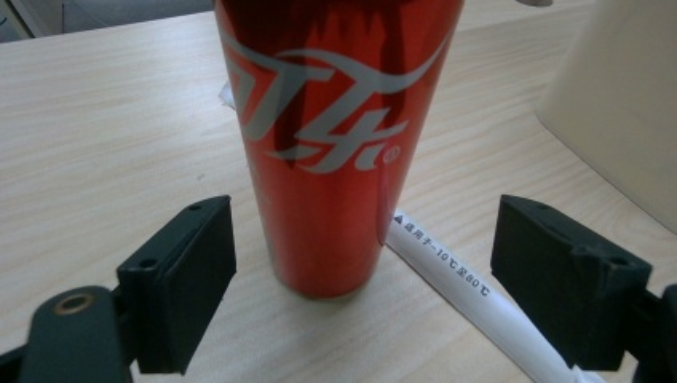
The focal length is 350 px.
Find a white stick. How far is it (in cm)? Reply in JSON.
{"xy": [497, 316], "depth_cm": 15.8}
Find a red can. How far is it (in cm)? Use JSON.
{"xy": [334, 61], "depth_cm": 6.7}
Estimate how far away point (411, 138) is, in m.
0.10
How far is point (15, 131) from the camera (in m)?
0.22
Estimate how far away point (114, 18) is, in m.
1.52
